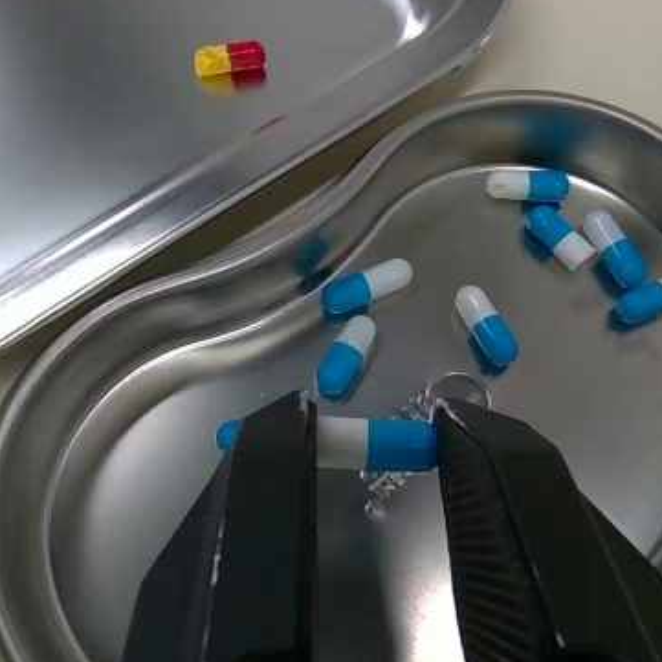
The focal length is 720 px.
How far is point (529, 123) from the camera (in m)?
0.17
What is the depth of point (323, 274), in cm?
17.4
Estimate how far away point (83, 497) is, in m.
0.15
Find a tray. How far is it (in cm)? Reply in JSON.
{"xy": [101, 453], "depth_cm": 16.0}
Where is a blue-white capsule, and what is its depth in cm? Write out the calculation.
Location: (342, 365)
Edge pixels: (325, 394), (370, 319)
Size in pixels = √((370 − 325)² + (394 − 319)²) = 87 px
Actual size ≈ 2.1 cm
Depth = focal length × actual size ÷ size in pixels = 720 × 2.1 ÷ 87 = 17.4 cm
